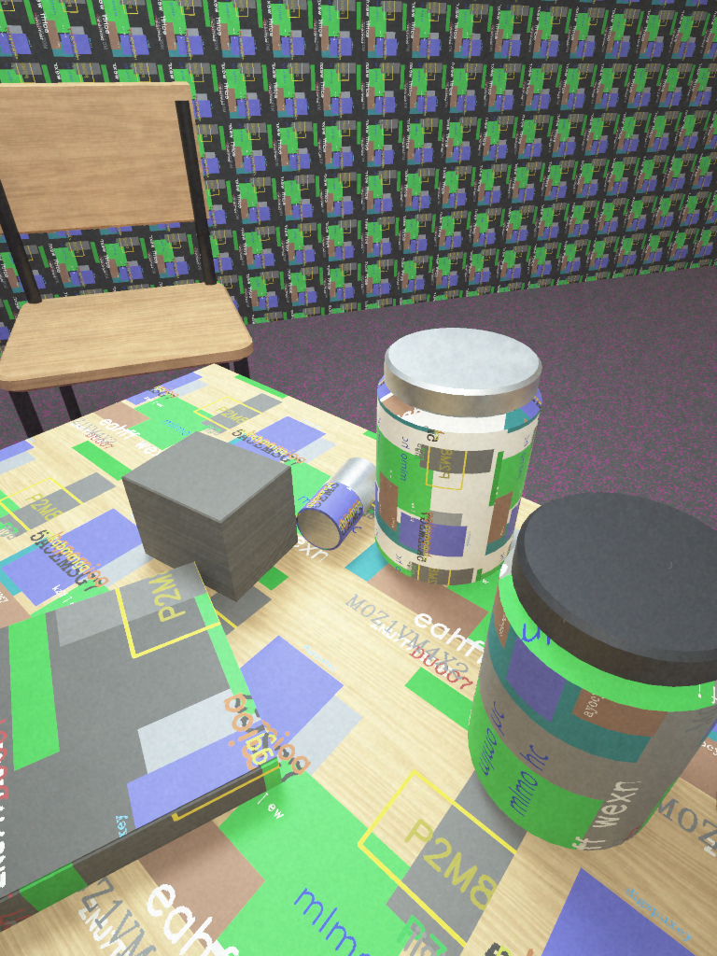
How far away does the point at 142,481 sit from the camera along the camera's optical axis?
30.8 cm

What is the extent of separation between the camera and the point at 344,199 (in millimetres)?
2201

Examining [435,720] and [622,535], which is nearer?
[622,535]

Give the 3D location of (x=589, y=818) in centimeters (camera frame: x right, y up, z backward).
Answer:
(8.1, -12.0, -19.4)

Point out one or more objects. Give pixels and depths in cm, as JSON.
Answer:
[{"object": "jar", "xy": [597, 667], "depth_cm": 15.6}, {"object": "battery", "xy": [338, 504], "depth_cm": 33.9}]

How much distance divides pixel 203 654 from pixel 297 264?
2245mm

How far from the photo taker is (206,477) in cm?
31.1

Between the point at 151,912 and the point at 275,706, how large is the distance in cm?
8.8

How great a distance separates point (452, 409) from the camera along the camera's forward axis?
10.05 inches

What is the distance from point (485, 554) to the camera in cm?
30.9

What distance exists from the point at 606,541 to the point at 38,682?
249mm

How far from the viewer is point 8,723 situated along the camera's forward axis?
0.237 meters

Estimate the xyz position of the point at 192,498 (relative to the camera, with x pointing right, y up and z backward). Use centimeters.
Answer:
(-8.9, -1.1, -29.6)

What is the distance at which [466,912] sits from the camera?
0.199 metres

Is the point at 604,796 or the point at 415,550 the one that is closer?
the point at 604,796

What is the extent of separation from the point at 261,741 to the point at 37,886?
0.087 metres

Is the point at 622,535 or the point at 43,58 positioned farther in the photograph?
the point at 43,58

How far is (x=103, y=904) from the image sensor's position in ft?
0.662
